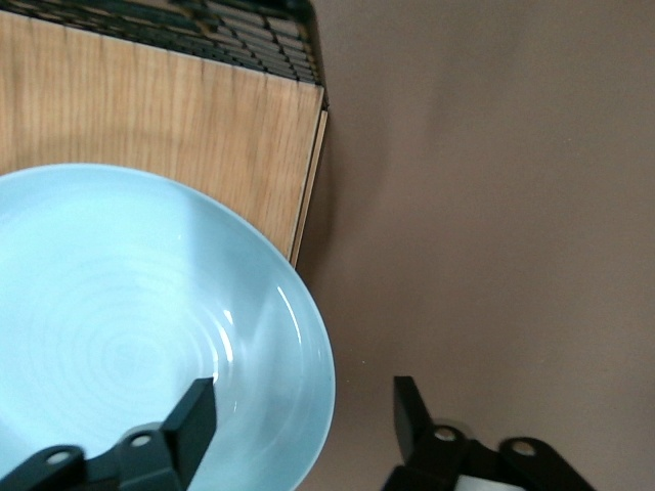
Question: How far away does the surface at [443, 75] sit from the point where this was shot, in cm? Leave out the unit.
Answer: 30.1

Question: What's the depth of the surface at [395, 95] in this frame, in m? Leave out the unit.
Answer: 0.305

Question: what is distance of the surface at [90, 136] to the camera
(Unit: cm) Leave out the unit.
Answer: 21.5

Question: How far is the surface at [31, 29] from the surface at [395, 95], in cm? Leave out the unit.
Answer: 22.8

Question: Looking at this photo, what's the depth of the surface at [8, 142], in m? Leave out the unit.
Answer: 0.217

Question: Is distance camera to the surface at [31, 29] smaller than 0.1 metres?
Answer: no

